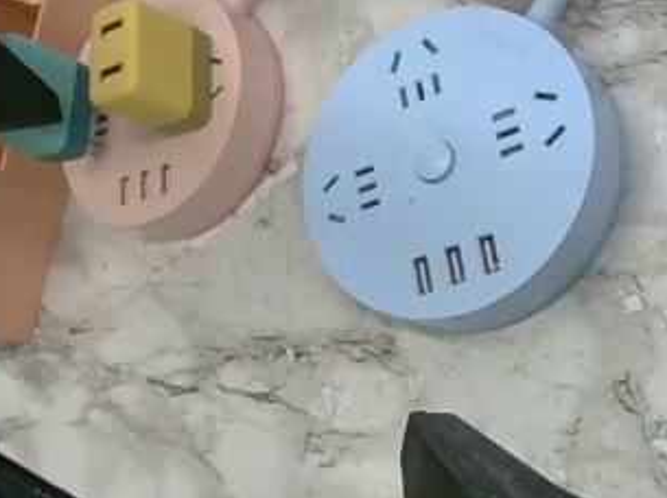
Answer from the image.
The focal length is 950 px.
the round blue power strip at column 462, row 156, width
Tell me briefly. Answer: Approximately 4.1 inches.
Find the true width of the yellow plug at column 147, row 57. Tell me briefly. Answer: Just about 1.9 inches.
From the camera's point of view, which is nearer: the teal plug at column 57, row 140 or the round blue power strip at column 462, row 156? Tell me briefly. Answer: The round blue power strip is nearer.
